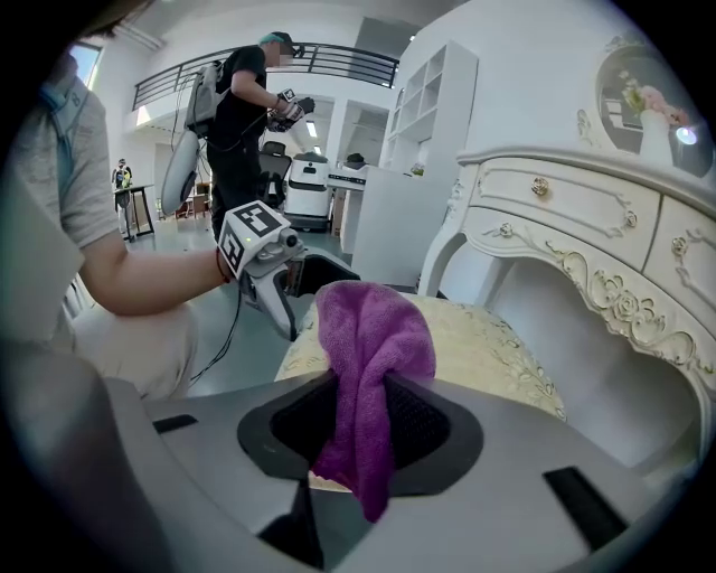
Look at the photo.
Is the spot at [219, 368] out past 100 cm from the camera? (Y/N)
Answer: N
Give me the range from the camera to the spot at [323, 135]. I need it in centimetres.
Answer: I'd estimate 319.8 cm.
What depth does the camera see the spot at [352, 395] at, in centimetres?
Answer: Approximately 9.8 cm.
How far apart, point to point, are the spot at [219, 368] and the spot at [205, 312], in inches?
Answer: My estimate is 17.1 in.
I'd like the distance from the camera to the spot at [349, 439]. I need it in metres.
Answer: 0.092 m.
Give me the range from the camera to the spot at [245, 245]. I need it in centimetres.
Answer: It's roughly 17.5 cm from the lens.
